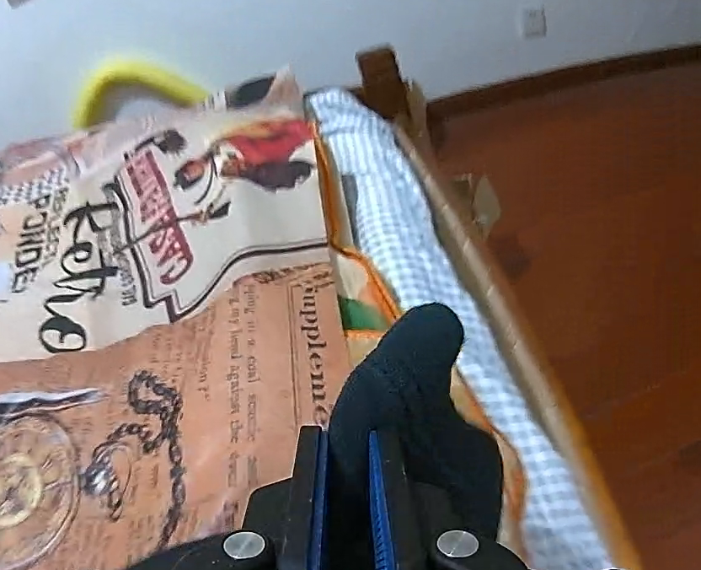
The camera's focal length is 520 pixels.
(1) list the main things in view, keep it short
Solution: printed fabric, dark cloth item, checked sheet, yellow curved object, wall, wood floor, gripper jaws
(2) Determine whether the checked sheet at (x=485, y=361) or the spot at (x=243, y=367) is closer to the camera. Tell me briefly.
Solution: The spot at (x=243, y=367) is closer to the camera.
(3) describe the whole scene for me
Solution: A gripper with two dark, blue-edged jaws is over what looks like a bed, with a dark cloth item at the jaws. Fabric with retro lettering and a pocket watch print covers the left side, with a blue and white checked sheet along the edge. Reddish-brown wood flooring is on the right and a pale wall is at the back.
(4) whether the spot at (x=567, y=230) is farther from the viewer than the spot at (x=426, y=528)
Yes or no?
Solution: Yes.
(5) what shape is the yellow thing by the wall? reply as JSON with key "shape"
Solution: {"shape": "curved arch"}
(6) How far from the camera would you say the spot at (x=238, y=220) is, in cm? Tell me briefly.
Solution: 44.3 centimetres, roughly.
